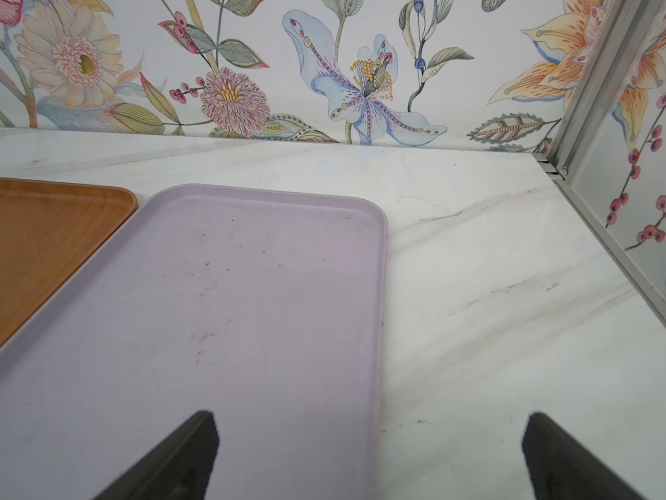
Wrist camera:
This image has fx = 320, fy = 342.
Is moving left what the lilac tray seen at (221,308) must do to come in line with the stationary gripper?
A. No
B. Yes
A.
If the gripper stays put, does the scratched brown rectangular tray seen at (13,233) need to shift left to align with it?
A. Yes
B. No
B.
